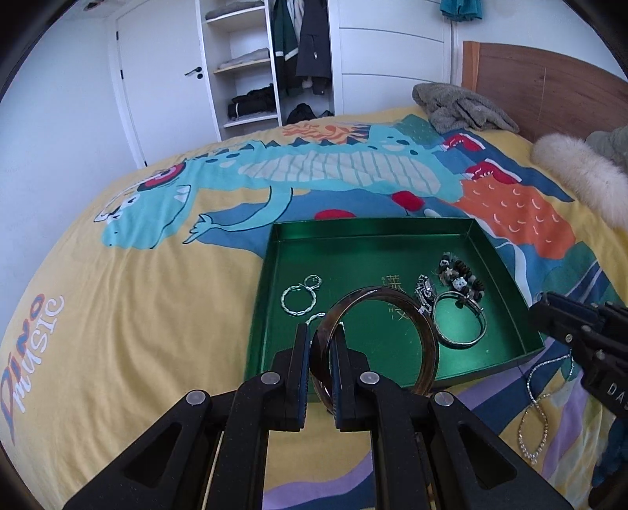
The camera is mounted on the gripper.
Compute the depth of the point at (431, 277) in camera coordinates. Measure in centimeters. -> 27.5 centimeters
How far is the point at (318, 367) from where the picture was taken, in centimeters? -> 10.4 centimeters
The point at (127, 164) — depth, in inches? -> 62.4 inches
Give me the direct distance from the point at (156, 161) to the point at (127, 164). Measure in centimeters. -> 30.8 centimeters
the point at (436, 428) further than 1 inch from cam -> yes
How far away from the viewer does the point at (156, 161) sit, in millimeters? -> 1751 millimeters
